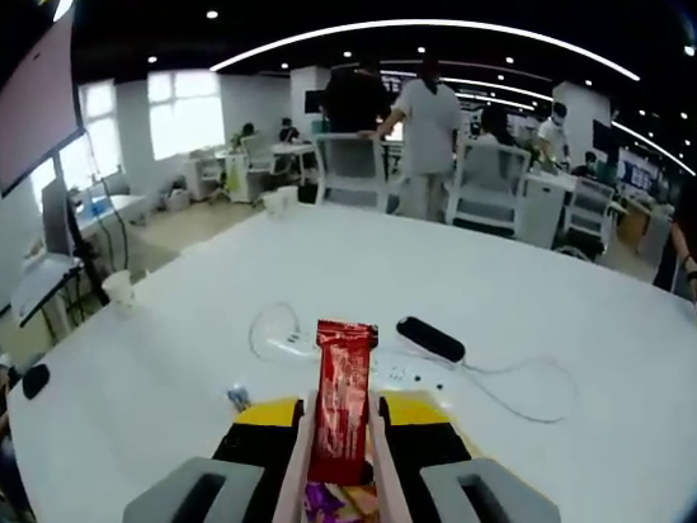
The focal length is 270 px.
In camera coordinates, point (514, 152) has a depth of 1.26m.
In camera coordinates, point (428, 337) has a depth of 0.39m.
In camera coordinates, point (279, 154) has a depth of 3.27m.
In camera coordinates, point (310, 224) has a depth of 0.84m.
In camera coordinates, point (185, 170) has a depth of 3.90m.
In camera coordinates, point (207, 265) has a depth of 0.62m.
